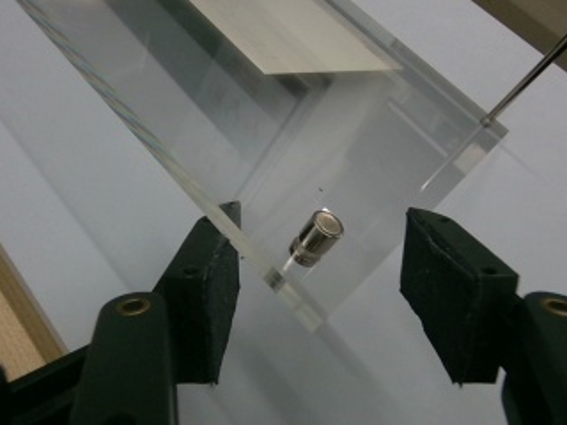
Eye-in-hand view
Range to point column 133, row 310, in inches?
~2.6 in

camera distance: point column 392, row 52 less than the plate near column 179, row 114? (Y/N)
N

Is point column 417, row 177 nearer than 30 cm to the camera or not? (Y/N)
Y

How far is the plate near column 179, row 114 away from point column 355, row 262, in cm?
~9.5 cm

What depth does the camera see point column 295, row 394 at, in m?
~0.109 m

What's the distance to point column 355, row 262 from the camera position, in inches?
~5.7 in

